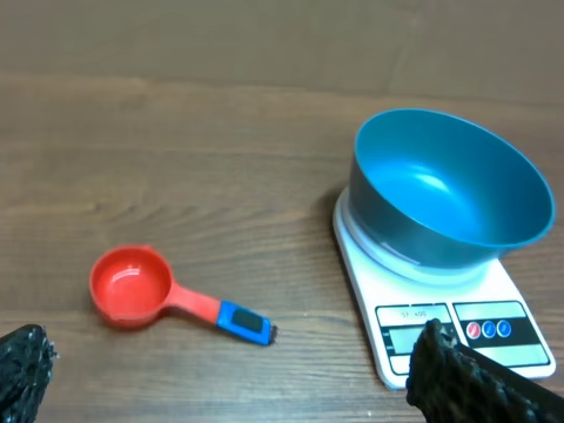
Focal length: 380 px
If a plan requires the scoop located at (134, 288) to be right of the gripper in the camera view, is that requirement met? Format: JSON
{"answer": "no"}
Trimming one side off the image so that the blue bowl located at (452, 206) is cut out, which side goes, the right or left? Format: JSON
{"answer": "right"}
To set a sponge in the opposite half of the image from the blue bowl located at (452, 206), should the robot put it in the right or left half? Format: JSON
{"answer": "left"}
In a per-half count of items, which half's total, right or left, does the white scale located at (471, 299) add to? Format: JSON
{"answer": "right"}
